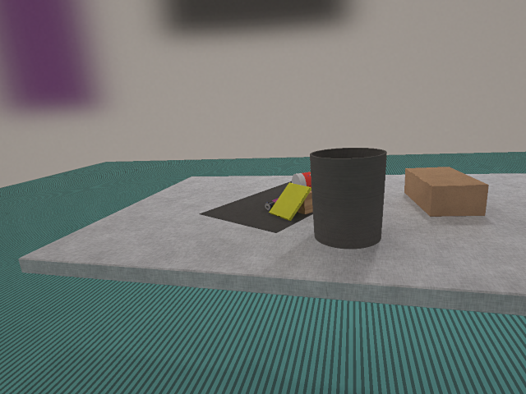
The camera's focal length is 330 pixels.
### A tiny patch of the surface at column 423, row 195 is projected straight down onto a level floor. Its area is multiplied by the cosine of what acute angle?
Around 90 deg

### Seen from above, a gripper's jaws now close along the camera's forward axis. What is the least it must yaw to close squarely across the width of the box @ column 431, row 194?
Around 83 deg

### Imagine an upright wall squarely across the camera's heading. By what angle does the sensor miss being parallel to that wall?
Around 15 deg

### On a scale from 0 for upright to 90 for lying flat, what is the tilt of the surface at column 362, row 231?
Around 2 deg

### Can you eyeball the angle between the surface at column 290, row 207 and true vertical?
Around 48 deg

